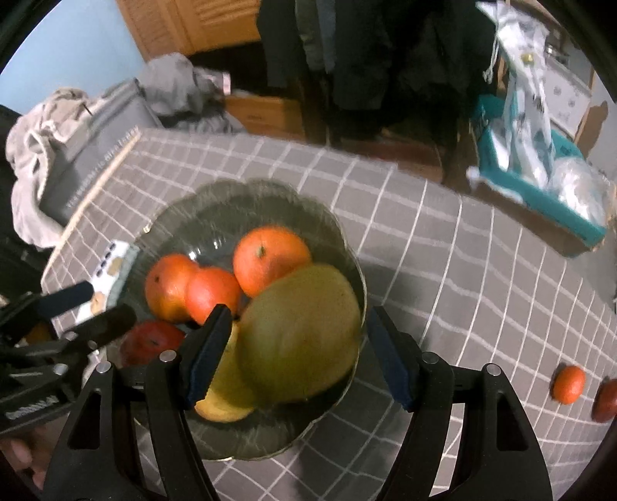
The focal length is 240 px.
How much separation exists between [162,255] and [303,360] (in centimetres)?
21.8

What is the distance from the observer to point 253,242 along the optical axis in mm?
178

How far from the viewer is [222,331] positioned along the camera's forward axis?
95 millimetres

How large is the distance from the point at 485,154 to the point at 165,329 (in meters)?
0.483

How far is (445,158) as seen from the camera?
494 millimetres

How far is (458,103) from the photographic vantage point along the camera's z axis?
32.2 cm

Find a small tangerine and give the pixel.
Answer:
(568, 384)

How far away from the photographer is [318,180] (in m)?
0.240

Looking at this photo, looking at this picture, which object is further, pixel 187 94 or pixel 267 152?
pixel 187 94

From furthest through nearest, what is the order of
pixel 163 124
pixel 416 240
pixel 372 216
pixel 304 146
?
pixel 163 124
pixel 304 146
pixel 372 216
pixel 416 240

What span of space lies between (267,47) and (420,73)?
0.329 m

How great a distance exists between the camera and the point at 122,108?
325 mm

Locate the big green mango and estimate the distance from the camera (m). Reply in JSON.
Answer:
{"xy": [301, 336], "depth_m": 0.106}

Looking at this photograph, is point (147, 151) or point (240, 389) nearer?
point (240, 389)

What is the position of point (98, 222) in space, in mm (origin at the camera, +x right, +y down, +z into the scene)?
(-343, -47, 300)

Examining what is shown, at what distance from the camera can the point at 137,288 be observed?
217mm

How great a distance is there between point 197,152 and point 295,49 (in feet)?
1.008

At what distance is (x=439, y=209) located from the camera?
0.639 ft

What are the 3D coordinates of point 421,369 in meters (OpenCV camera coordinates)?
(0.042, 0.041, 0.066)
